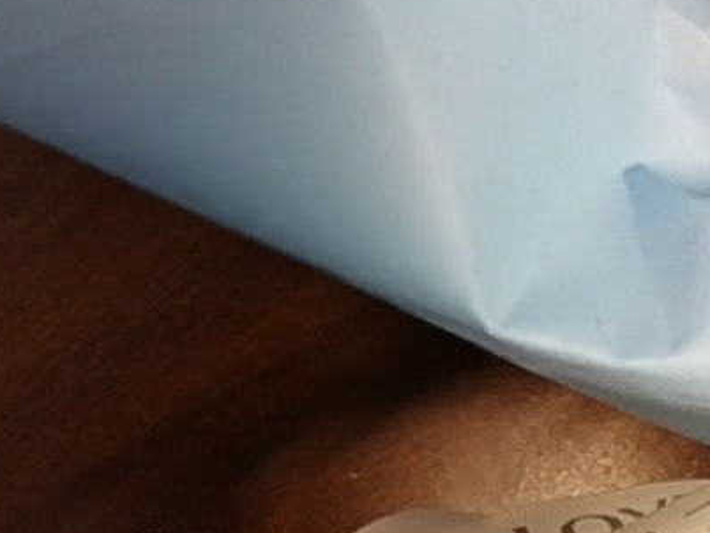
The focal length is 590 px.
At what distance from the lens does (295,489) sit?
0.124 m

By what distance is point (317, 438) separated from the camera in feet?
0.412

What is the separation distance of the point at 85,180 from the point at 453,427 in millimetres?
102

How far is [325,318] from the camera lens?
0.425ft

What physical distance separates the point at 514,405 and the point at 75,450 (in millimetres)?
101

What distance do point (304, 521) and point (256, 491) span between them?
0.013m

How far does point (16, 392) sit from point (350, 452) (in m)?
0.079

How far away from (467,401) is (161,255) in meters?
0.076

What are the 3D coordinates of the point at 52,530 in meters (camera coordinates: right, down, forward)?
(-0.070, 0.062, 0.116)

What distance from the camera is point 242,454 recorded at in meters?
0.124

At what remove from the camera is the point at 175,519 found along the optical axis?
0.394 feet

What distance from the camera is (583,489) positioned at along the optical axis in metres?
0.129

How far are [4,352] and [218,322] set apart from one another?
0.053 metres

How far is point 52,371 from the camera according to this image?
0.400ft

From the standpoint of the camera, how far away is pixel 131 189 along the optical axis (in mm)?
130

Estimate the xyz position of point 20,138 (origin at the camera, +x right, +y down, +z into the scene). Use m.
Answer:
(-0.083, -0.032, 0.129)

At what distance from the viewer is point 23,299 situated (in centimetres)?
12.4

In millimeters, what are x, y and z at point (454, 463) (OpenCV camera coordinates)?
(23, 44, 128)
